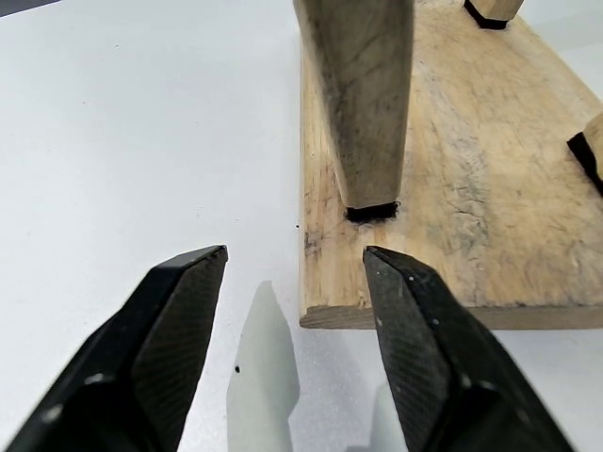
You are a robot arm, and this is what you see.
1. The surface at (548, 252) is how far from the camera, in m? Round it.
That's 0.11 m.
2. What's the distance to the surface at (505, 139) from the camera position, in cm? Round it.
About 14 cm from the camera.
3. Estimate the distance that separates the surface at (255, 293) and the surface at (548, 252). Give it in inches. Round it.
Around 5 in, point to point.
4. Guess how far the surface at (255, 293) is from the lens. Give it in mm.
Roughly 126 mm from the viewpoint.
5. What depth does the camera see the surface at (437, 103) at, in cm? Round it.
About 16 cm from the camera.
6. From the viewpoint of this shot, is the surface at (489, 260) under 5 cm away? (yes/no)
no
